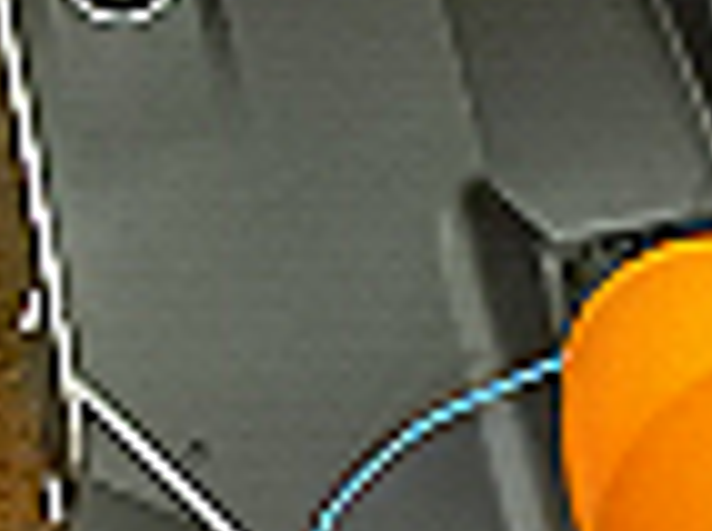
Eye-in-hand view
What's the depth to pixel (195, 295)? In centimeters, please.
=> 40.6 centimeters
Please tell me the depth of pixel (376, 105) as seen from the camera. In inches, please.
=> 17.3 inches
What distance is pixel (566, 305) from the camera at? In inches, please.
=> 16.7 inches
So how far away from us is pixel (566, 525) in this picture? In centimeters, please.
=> 41.7 centimeters
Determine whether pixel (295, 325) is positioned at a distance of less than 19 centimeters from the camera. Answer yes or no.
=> no
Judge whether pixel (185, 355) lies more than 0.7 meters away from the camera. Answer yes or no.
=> no
